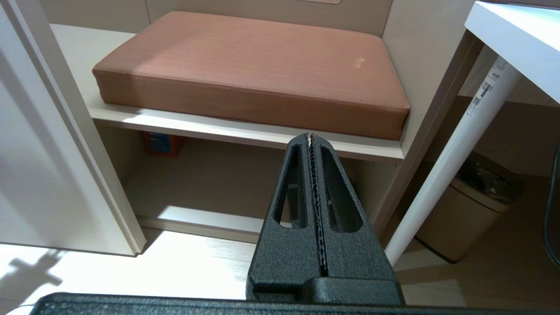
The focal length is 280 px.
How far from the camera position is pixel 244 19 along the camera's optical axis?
2.901 feet

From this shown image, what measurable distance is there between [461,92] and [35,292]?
1091mm

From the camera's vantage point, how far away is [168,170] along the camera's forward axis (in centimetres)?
99.1

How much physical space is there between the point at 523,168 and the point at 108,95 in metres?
1.575

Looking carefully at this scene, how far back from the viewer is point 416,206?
582mm

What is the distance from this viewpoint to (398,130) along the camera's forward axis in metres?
0.615

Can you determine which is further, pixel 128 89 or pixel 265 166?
pixel 265 166

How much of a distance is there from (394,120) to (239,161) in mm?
594

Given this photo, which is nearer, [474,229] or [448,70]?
[448,70]

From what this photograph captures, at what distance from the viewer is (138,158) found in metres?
0.985

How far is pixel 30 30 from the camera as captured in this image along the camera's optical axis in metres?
0.418

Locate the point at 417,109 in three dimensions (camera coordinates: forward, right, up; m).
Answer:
(0.555, 0.269, 0.098)

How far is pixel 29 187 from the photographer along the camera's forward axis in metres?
0.640

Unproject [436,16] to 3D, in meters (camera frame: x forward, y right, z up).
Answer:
(0.518, 0.288, 0.264)

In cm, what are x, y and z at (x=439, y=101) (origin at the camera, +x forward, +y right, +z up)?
(49.8, 28.1, 10.3)

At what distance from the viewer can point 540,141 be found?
3.672 ft

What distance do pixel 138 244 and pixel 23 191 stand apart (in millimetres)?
298

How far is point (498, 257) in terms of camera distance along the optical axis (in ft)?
3.024

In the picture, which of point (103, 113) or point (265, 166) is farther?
point (265, 166)

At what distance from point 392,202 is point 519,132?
817mm

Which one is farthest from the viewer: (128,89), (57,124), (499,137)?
(499,137)

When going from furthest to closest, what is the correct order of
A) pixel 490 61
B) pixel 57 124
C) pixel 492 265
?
pixel 492 265
pixel 57 124
pixel 490 61

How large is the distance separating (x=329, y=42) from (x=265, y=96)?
1.087 ft
